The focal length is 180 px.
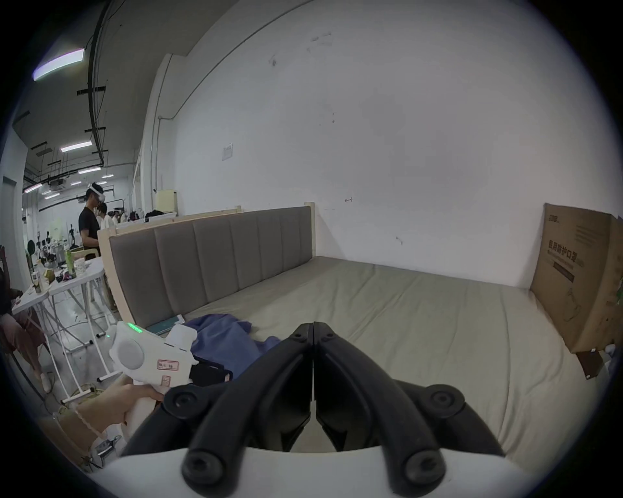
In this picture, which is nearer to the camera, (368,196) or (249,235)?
(249,235)

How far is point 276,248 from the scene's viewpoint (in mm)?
990

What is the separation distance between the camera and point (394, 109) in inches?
31.46

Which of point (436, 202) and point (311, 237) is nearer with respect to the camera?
point (436, 202)

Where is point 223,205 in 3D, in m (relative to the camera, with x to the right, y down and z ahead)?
(-1.013, -0.510, 1.932)

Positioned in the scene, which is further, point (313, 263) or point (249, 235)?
point (313, 263)

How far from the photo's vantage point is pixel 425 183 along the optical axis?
838 mm

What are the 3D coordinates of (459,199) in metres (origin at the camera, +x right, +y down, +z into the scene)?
(0.787, -0.262, 0.747)

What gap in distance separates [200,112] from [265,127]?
5.753ft

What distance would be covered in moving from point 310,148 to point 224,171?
3.816 feet

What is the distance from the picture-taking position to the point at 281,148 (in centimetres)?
131.1

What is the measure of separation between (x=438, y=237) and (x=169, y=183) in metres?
4.59

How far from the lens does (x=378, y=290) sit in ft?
2.52

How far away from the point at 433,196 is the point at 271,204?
1208 millimetres

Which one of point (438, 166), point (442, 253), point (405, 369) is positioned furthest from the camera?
point (442, 253)

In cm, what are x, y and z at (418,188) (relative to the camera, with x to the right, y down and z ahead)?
(58.8, -33.6, 86.9)

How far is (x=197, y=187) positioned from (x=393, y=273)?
2681 mm

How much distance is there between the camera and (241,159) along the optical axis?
5.254ft

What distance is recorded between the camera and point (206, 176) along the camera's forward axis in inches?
81.23

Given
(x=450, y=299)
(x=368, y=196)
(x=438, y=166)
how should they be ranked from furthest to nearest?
(x=368, y=196)
(x=438, y=166)
(x=450, y=299)

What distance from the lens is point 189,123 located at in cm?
220.4

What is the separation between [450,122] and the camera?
0.65 metres

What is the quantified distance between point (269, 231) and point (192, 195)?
2.33m
